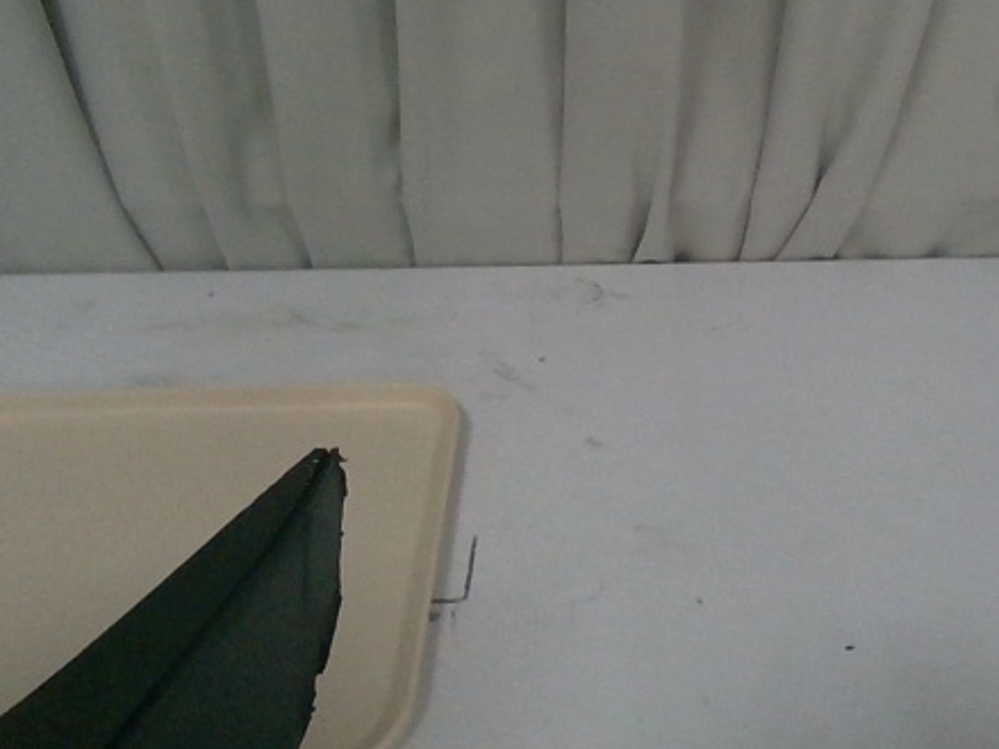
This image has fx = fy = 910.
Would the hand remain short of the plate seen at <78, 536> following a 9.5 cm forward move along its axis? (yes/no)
yes
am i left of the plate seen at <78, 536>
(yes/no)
no
